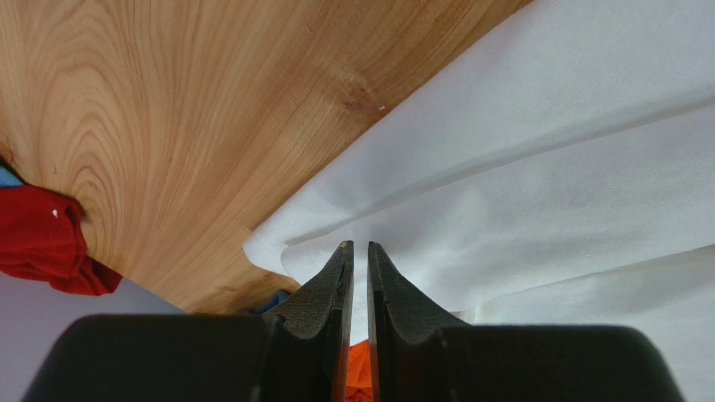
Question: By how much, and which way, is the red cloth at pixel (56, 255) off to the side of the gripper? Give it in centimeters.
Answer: Estimate: 25.6cm left.

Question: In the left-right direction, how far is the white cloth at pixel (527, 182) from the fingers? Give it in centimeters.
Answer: Approximately 5.3cm right.

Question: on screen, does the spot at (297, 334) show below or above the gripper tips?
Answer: In the picture, the spot at (297, 334) is below the gripper tips.

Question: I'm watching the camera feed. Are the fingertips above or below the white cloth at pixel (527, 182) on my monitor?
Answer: The fingertips appear below the white cloth at pixel (527, 182) in the 2D image.

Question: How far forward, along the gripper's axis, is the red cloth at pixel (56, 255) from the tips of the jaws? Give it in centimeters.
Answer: Roughly 7.6cm.

